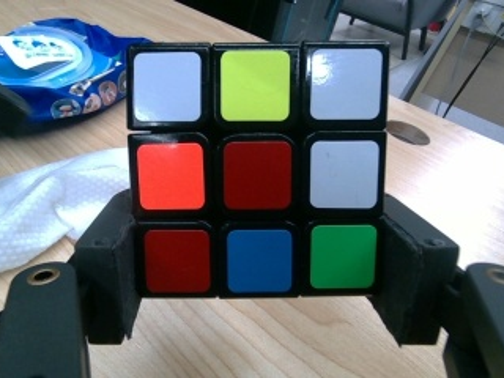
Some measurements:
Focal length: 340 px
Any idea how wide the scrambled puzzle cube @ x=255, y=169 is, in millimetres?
57 millimetres

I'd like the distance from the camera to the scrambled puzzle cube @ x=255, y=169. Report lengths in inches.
3.0 inches

